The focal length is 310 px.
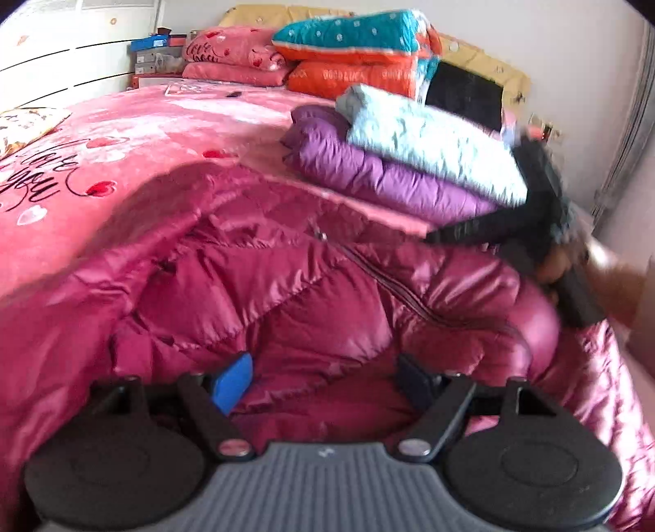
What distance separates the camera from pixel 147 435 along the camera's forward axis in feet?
0.190

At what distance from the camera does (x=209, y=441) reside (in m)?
0.061

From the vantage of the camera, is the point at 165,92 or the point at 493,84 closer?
the point at 165,92

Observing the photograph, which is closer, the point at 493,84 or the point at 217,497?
the point at 217,497

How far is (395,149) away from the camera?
366 mm

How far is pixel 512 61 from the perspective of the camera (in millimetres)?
1076

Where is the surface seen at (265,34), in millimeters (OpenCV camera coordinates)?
(-283, -1193, 1050)

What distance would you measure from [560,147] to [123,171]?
1.995 m

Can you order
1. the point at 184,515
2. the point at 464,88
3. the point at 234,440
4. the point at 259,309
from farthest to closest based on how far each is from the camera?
the point at 464,88
the point at 259,309
the point at 234,440
the point at 184,515

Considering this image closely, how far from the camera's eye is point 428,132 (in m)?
0.375

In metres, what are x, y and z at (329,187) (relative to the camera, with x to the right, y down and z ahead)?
(0.005, -0.133, 0.392)

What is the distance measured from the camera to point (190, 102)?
71.8cm

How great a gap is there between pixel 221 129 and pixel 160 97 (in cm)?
52.9

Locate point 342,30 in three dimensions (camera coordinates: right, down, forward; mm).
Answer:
(65, -999, 872)

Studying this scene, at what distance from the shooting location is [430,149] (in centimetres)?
37.0

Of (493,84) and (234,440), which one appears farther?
(493,84)

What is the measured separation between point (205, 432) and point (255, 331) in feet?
0.296

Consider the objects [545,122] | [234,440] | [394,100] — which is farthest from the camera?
[545,122]

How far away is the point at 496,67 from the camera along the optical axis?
3.612 ft

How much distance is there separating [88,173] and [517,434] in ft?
1.622

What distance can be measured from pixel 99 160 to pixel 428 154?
0.487 metres

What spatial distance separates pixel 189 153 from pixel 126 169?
0.106 m

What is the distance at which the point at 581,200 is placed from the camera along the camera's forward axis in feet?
4.426
